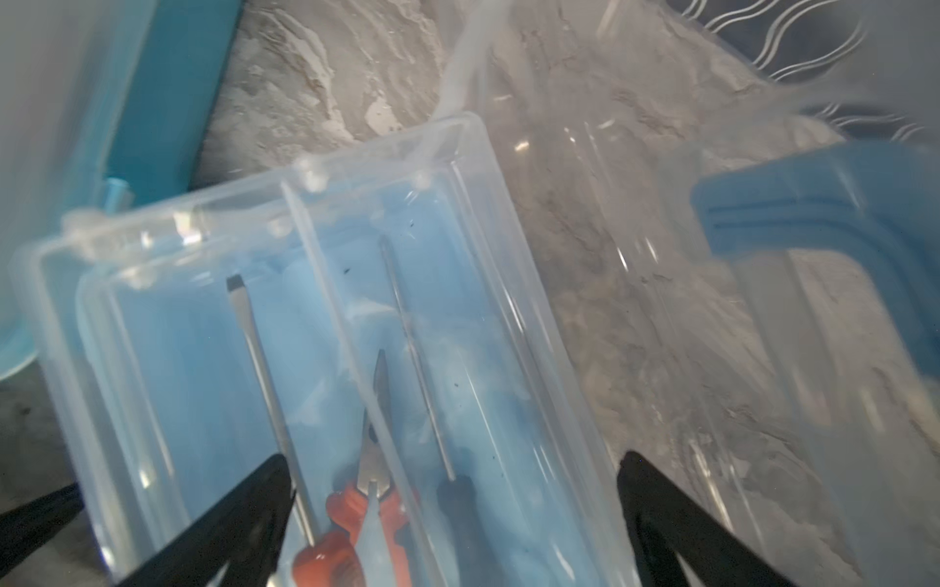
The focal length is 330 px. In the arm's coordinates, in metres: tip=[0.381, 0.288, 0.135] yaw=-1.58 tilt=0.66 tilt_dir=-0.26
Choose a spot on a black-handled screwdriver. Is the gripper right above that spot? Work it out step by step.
Black-handled screwdriver: at (478, 565)
Where the gripper would land: (423, 406)
Gap right in the picture ≈ 0.038 m
Gap up in the picture ≈ -0.092 m
Picture right, in the arm's axes = (cos(yaw), sin(yaw)) = (cos(-1.58), sin(-1.58)) = (-0.009, -1.000)
Picture up, in the arm's axes = (-sin(yaw), cos(yaw)) = (1.000, -0.009)
Move = gap right · picture right + gap up · picture up = 0.038 · (-0.009, -1.000) + (-0.092) · (1.000, -0.009) = (-0.092, -0.037) m
Goal = tip + move = (0.381, 0.288) + (-0.092, -0.037) = (0.289, 0.251) m
Distance to move = √((-0.092)² + (-0.037)²) = 0.099 m
Lined up (within 0.02 m)? 0.099 ≥ 0.02, so no
